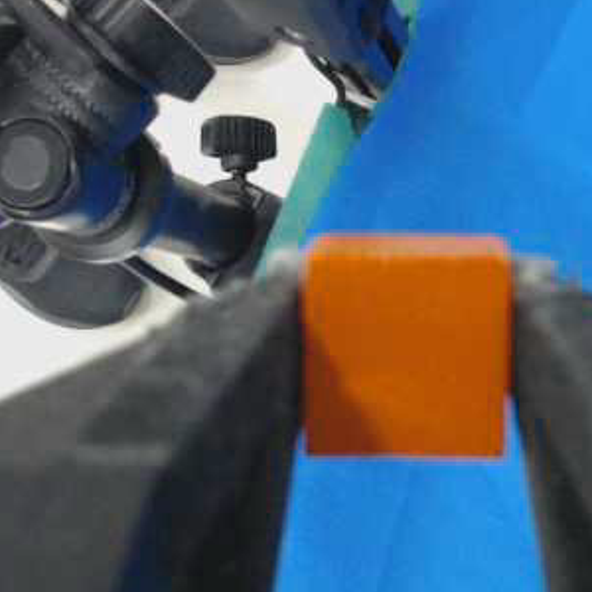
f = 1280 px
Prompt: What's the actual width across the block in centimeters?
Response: about 2.3 cm

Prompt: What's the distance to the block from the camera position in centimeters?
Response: about 14.1 cm

